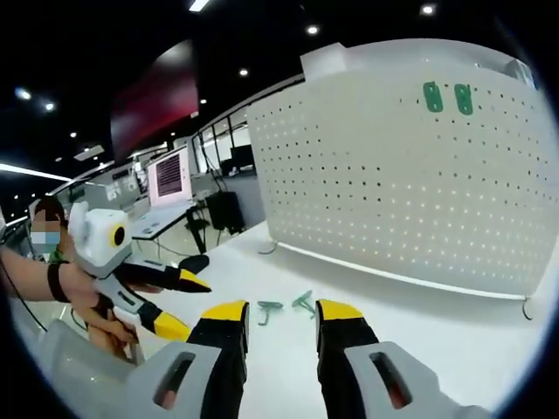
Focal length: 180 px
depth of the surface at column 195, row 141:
520.6 cm
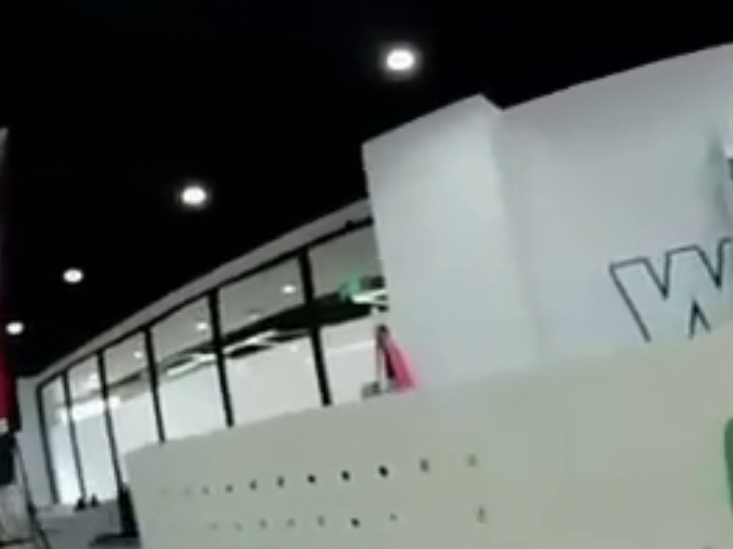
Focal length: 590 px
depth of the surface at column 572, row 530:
22.5 cm
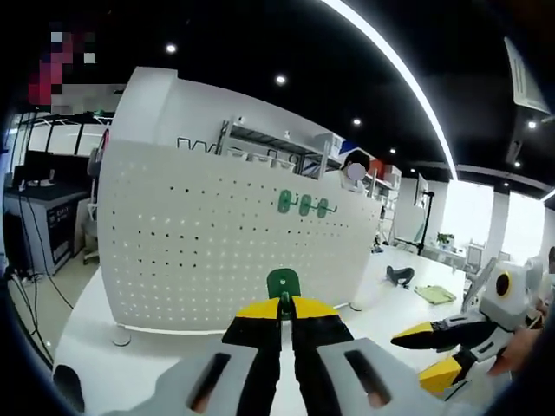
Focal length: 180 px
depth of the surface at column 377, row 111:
263.8 cm
